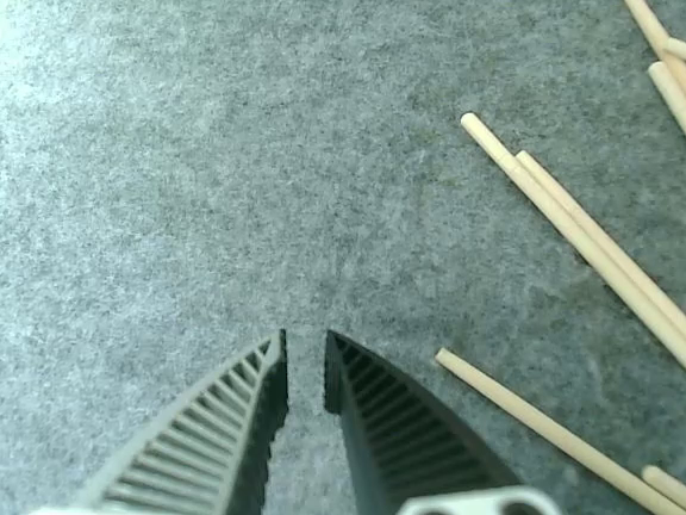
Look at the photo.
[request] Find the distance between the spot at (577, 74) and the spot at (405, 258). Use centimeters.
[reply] 9 cm
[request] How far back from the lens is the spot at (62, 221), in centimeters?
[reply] 20 cm
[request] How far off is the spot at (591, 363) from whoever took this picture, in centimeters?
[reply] 17 cm
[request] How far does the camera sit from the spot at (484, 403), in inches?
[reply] 7 in
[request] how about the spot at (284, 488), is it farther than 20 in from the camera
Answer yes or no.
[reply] no
